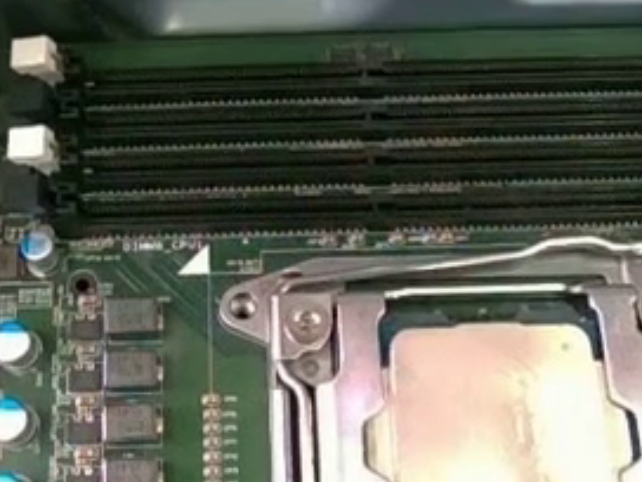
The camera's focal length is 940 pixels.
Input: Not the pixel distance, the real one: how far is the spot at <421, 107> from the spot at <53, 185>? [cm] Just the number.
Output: 7.8
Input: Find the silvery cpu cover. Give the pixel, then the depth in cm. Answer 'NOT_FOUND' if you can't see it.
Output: <326, 407>, 17.6cm
